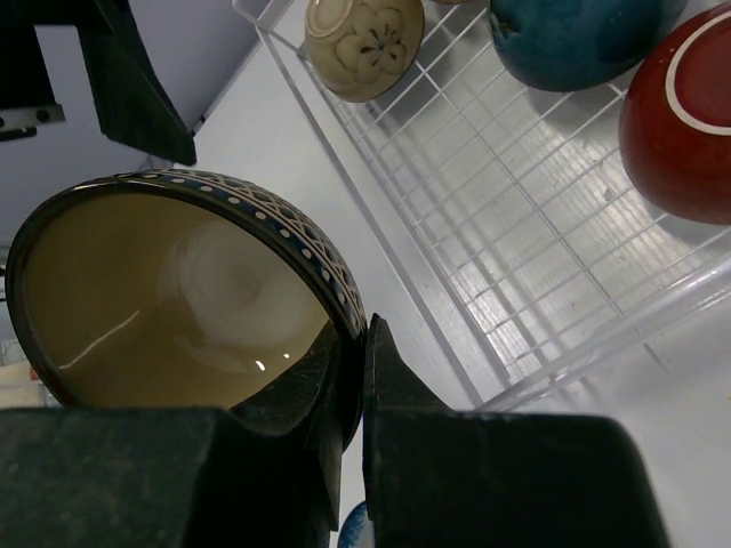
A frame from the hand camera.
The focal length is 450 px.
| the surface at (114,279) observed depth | 15.6 centimetres |
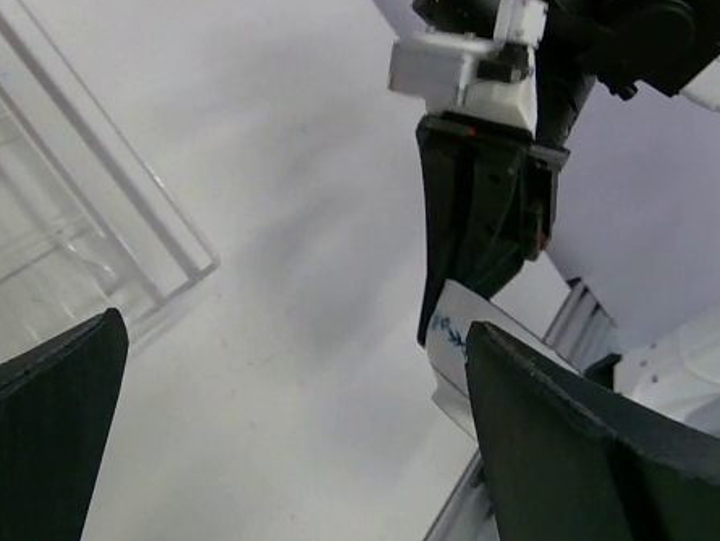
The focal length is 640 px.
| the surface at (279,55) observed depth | 68.1 centimetres |
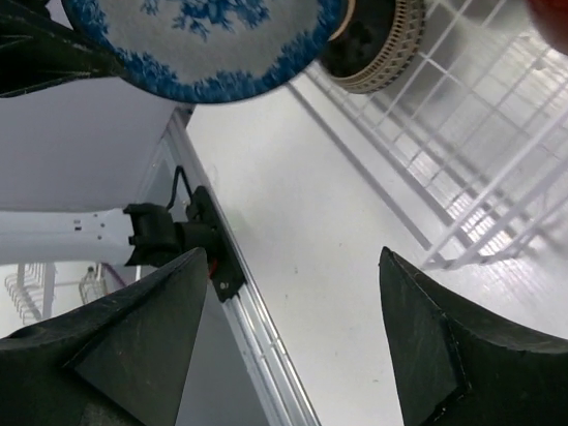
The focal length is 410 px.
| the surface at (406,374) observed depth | 10.5 centimetres |
